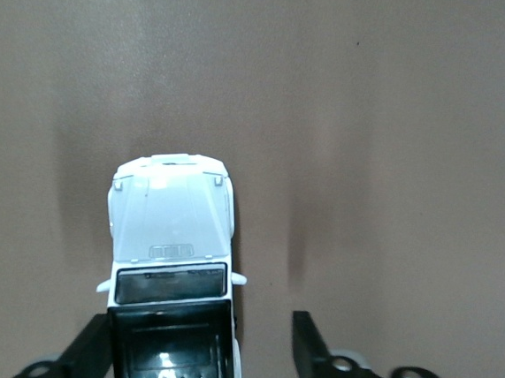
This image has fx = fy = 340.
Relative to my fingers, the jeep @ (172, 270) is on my left.
